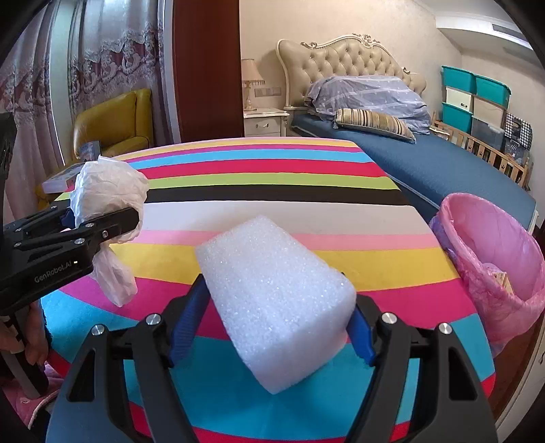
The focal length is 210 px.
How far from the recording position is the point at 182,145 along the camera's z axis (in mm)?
515

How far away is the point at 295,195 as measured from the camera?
0.880 ft

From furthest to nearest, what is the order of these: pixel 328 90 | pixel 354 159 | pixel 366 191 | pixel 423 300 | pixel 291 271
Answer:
pixel 328 90 > pixel 354 159 > pixel 366 191 > pixel 423 300 > pixel 291 271

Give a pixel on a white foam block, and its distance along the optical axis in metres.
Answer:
(275, 307), 0.079 metres

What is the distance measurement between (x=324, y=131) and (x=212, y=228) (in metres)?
1.361

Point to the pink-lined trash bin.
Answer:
[493, 259]

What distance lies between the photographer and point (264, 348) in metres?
0.067

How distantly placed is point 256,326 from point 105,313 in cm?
15.4

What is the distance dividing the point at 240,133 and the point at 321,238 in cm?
75.4

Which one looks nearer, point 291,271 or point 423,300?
point 291,271

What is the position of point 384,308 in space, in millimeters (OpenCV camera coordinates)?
(84, 63, 133)

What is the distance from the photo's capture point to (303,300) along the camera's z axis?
0.081m

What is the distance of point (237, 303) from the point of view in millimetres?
83

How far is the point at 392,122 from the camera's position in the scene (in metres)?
1.076

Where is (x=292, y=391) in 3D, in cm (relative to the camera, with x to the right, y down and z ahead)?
(1.2, 9.7, 9.4)

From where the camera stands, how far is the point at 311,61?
5.011ft

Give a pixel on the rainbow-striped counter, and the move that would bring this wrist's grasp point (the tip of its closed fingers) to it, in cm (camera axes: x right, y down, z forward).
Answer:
(273, 191), offset (0.0, -8.1, 15.0)

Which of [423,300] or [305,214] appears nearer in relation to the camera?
[423,300]

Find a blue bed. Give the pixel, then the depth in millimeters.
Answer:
(442, 164), 802 millimeters

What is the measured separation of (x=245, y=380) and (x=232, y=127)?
0.865 m

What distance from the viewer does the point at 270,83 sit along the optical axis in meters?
1.685
